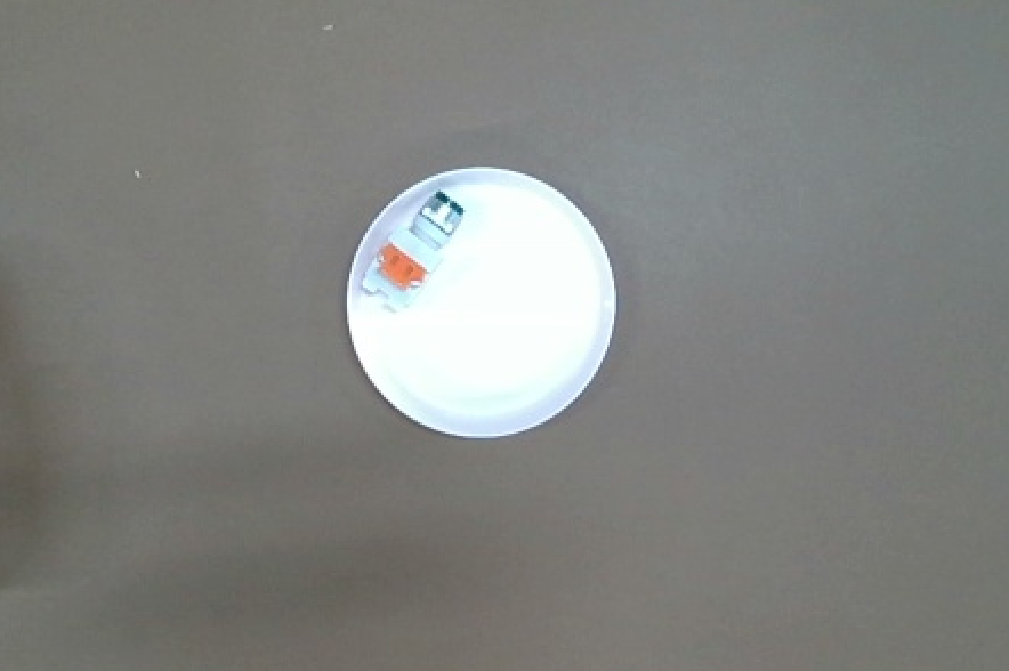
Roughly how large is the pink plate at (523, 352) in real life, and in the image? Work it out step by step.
True span ~ 18.8 cm
Edges: (448, 435), (514, 171)
Span in the image = sqrt((514 - 448)**2 + (435 - 171)**2) = 272 px
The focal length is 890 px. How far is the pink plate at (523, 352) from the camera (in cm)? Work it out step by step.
Distance = focal length * true span / span in the image = 890 * 18.8 / 272 = 61.5 cm
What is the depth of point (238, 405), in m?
0.638
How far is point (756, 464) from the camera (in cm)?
63.7
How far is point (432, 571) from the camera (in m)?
0.650
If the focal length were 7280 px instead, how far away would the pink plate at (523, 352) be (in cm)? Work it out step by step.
Distance = focal length * true span / span in the image = 7280 * 18.8 / 272 = 503.2 cm
